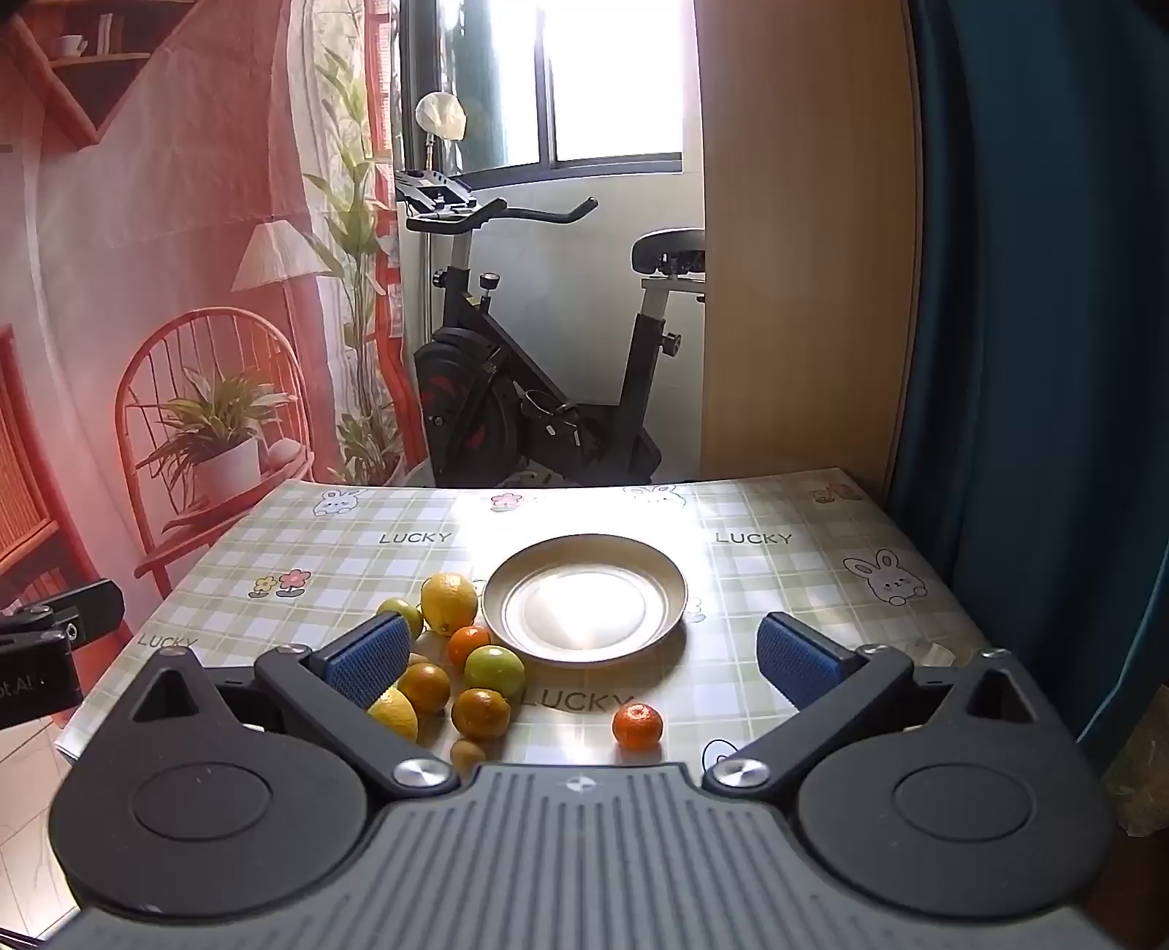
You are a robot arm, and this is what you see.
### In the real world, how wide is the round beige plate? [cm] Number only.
19.5

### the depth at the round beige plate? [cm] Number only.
53.6

